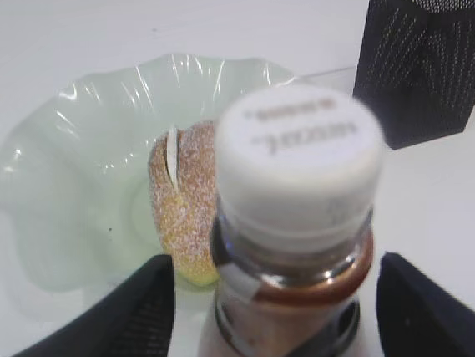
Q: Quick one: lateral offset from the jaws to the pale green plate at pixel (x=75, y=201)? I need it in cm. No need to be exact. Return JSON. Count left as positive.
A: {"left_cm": 13}
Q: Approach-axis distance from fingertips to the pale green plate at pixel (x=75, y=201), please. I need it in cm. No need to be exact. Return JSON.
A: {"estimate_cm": 14}
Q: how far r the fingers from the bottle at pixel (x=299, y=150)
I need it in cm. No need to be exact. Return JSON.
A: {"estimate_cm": 6}
